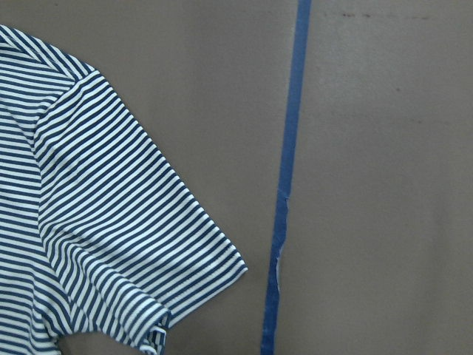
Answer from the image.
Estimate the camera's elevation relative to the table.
The camera is at 25.8 cm.
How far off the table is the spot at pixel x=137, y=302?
Its height is 1.9 cm.
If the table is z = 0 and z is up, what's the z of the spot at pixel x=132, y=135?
Its height is 0.0 cm.
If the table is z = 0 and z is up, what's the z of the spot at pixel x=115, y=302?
It's 1.9 cm up.
